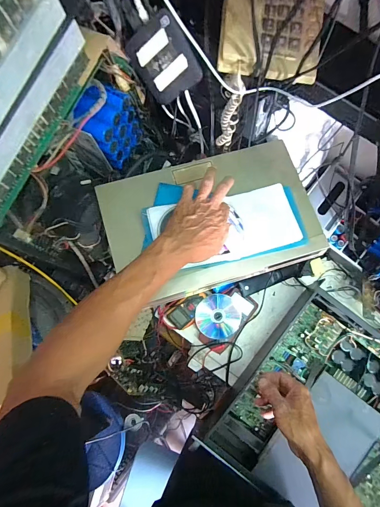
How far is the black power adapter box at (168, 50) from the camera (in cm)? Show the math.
Endpoints: (144, 23), (189, 89)
Physical size ≈ 14.0 cm
Size in pixels = sqrt((189 - 144)^2 + (89 - 23)^2) = 80 px
Focal length ≈ 290 px
Distance = focal length * physical size / size in pixels = 290 * 14.0 / 80 = 50.8 cm
